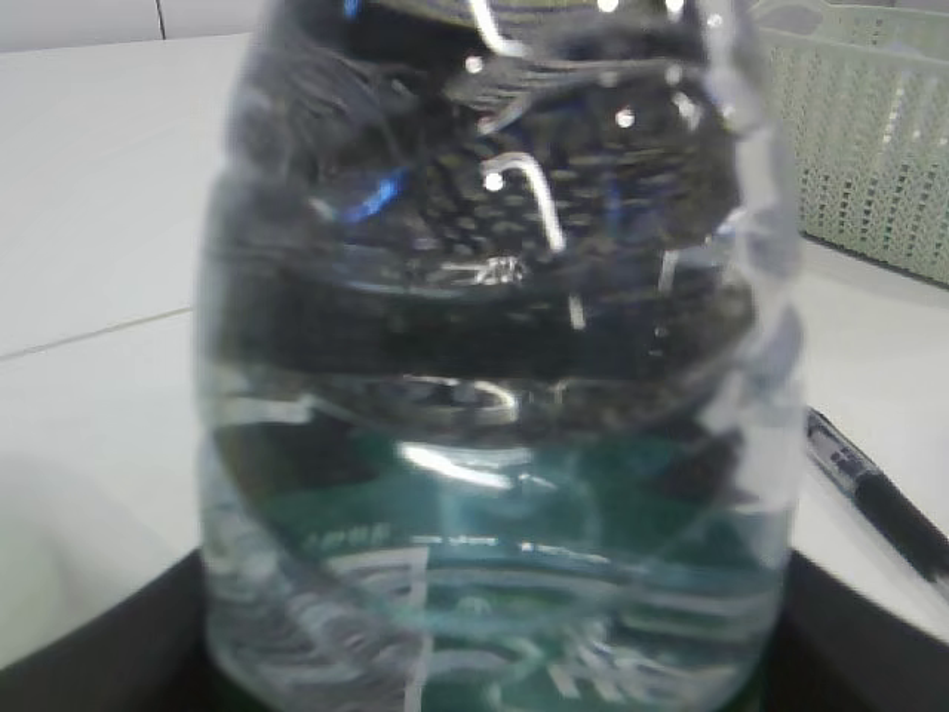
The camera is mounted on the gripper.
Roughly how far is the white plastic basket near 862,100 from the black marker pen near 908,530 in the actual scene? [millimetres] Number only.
203
